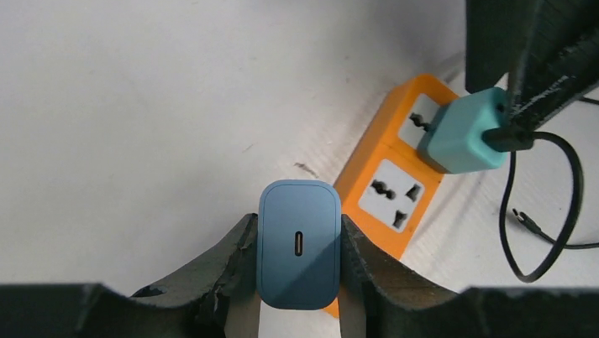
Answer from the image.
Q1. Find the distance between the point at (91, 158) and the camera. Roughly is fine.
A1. 21 cm

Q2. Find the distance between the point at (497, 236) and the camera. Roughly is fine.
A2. 27 cm

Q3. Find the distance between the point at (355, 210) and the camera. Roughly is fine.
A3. 20 cm

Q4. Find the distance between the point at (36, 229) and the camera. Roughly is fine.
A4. 21 cm

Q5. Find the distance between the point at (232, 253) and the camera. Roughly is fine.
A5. 9 cm

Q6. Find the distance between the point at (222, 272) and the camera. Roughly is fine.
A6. 8 cm

